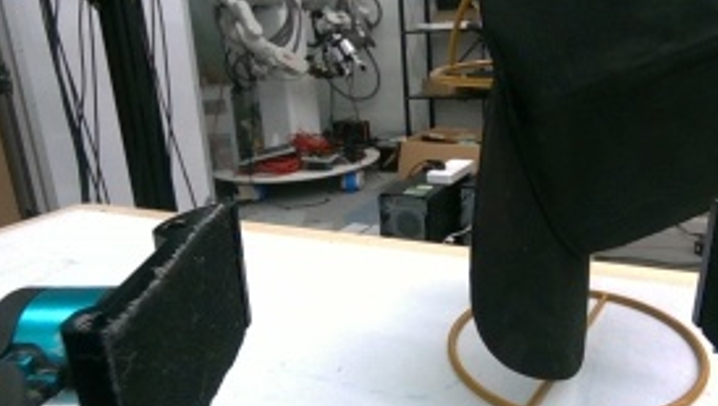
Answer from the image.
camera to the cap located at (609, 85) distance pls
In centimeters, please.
23
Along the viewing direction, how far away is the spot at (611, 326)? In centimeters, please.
38
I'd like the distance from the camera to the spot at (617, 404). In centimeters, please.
30
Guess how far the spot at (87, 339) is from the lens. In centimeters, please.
6
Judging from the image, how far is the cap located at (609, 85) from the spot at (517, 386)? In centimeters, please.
18
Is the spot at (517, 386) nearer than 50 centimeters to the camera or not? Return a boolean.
True
